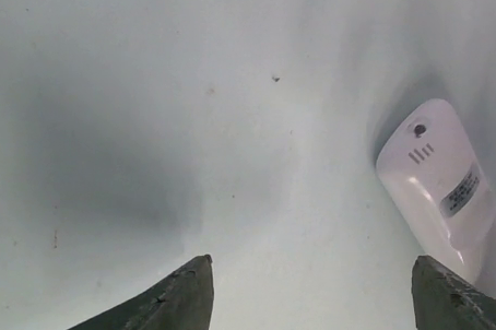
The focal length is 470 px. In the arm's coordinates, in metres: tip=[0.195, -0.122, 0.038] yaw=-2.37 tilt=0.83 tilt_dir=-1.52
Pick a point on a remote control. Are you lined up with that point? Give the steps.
Remote control: pixel (446, 192)
Where the gripper would land if lowered vertically: (260, 240)
Offset right in the picture ≈ 0.080 m
Offset up in the picture ≈ 0.010 m
Picture right, in the arm's axes = (cos(yaw), sin(yaw)) = (cos(-2.37), sin(-2.37)) = (-0.717, -0.697)
Picture up, in the arm's axes = (-sin(yaw), cos(yaw)) = (0.697, -0.717)
Move = offset right · picture right + offset up · picture up = 0.080 · (-0.717, -0.697) + 0.010 · (0.697, -0.717) = (-0.050, -0.063) m
Goal = tip + move = (0.195, -0.122) + (-0.050, -0.063) = (0.145, -0.185) m
Distance to move = √((-0.050)² + (-0.063)²) = 0.080 m
Lined up (within 0.02 m)? 0.080 ≥ 0.02, so no
